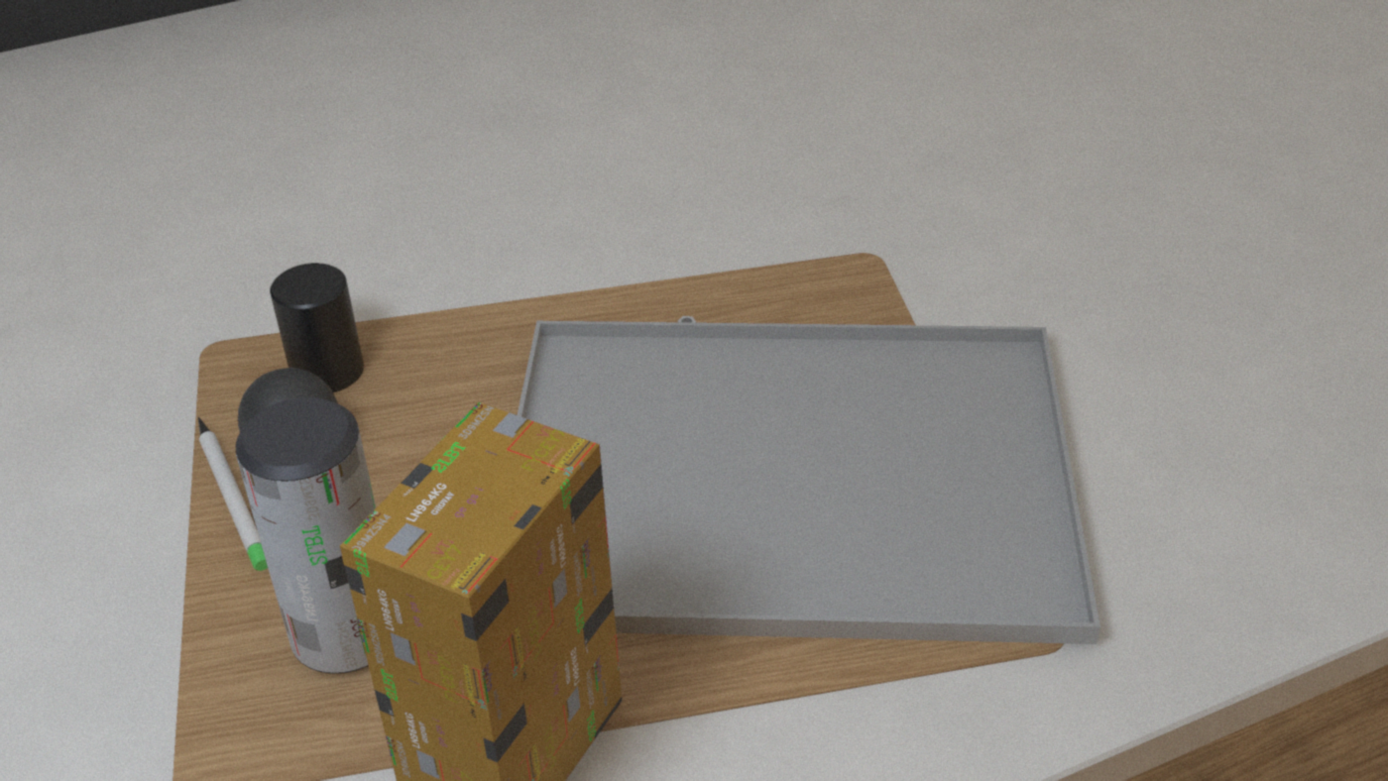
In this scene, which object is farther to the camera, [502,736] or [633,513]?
[633,513]

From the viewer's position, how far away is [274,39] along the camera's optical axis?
49.58 inches

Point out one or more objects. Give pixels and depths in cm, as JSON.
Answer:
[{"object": "tray", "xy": [826, 478], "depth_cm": 85.7}, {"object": "cylinder", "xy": [318, 323], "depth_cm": 89.2}]

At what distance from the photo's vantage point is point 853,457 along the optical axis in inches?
34.19

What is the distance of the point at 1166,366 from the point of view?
92.7cm

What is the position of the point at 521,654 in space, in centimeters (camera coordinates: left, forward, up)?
(6.8, 63.7, -10.4)

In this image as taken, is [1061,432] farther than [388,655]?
Yes

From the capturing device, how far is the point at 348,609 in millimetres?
737

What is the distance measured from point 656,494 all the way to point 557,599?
0.204 m

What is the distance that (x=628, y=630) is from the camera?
0.780 m

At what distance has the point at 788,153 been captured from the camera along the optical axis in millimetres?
1112

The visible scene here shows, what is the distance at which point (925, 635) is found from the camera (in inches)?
30.36

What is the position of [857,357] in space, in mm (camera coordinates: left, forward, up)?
(-94, 933, 19)

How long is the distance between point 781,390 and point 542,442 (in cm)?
28.9

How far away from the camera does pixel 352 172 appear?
1.108 metres

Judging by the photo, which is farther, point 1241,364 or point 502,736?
point 1241,364

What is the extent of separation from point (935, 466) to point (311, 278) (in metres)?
0.360

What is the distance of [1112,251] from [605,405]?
345 millimetres
